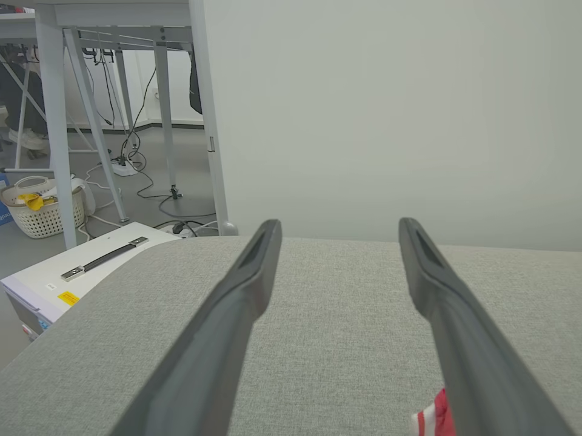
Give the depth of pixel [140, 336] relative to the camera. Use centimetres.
28.7 cm
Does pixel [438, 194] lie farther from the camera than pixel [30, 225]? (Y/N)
N
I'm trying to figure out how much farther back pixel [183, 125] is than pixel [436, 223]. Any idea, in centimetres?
199.5 cm
